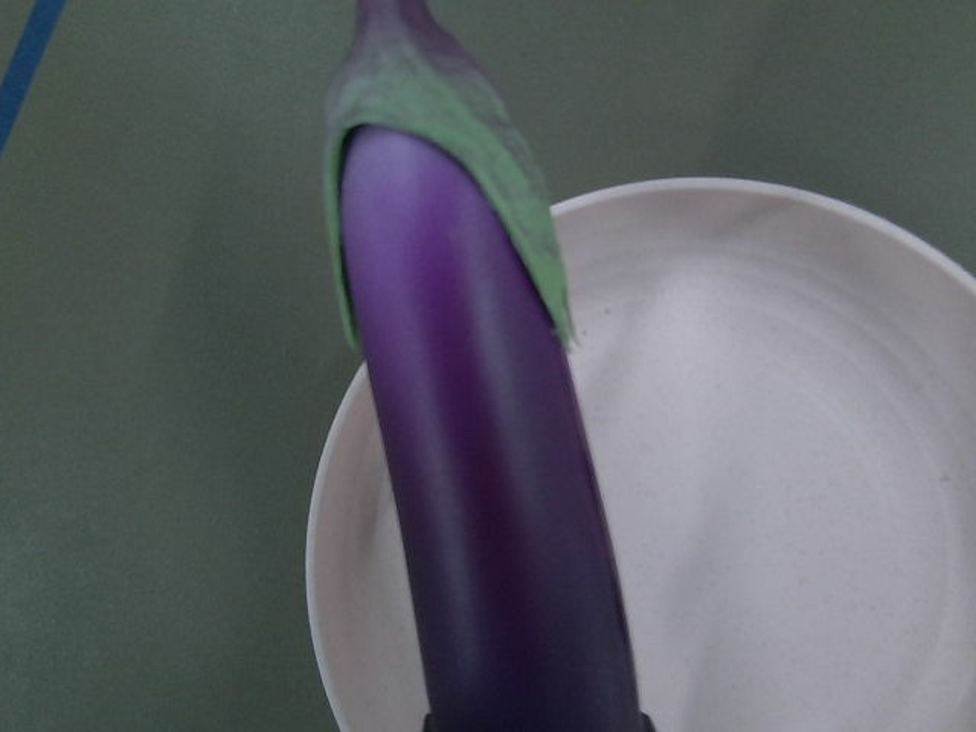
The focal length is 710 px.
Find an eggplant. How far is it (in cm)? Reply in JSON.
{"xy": [452, 319], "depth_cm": 12.0}
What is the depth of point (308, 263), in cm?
22.5
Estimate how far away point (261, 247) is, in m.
0.23
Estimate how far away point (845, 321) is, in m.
0.19
